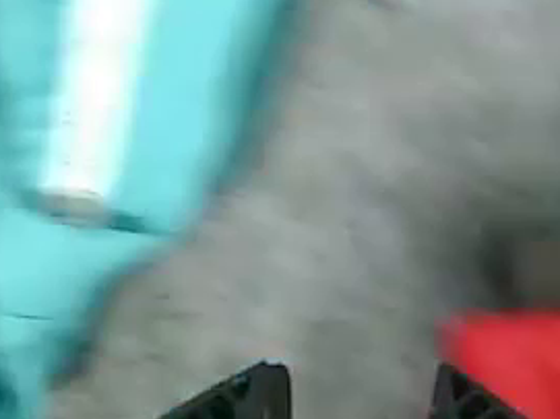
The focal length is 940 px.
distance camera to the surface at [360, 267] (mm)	182
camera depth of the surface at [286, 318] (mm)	183
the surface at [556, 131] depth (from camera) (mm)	181
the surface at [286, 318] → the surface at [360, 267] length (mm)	18
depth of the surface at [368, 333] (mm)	184
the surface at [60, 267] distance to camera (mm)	162
